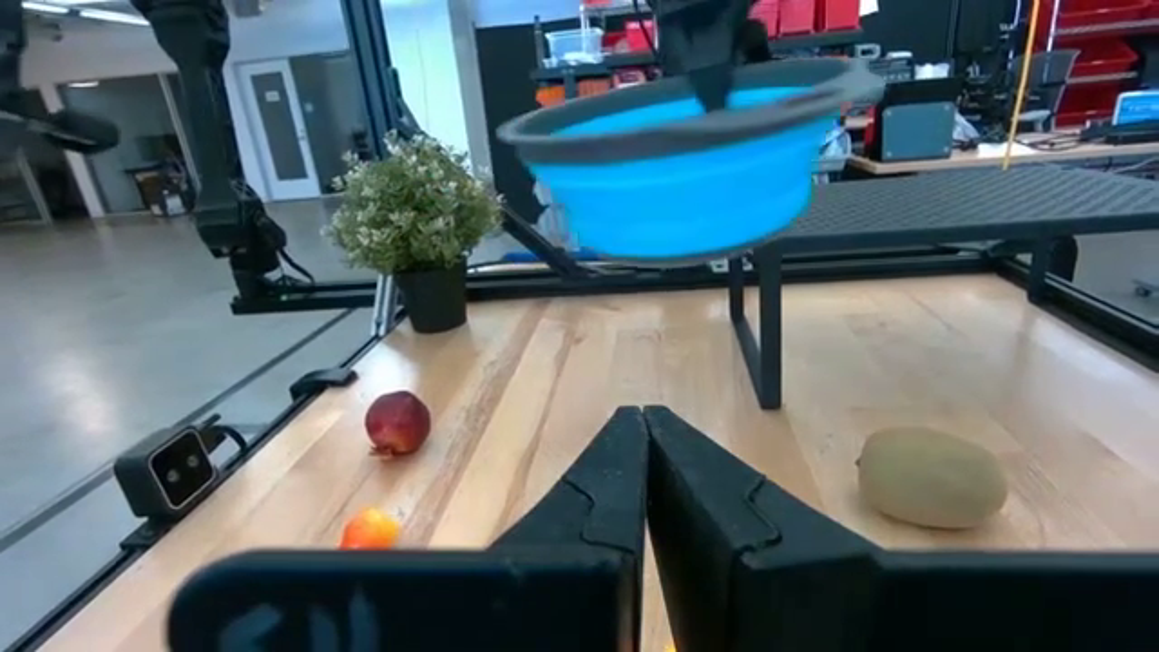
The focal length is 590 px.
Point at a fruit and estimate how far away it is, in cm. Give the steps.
Pixel: (931, 479)
Edges: (918, 525), (944, 434)
Size in the image = sqrt((944 - 918)^2 + (525 - 434)^2) = 95 px
True size ≈ 5.2 cm
Distance from the camera = focal length * true size / size in the image = 590 * 5.2 / 95 = 32.3 cm
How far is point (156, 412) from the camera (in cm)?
249.7
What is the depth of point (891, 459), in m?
0.322
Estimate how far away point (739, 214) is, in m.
0.294
